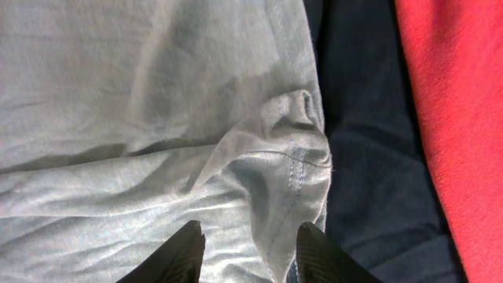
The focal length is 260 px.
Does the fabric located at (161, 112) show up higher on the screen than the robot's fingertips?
yes
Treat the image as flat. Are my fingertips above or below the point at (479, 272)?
above
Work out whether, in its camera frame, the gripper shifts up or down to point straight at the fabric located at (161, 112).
up
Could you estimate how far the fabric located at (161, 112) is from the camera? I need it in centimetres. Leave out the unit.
15.8
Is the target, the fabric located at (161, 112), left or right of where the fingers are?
left
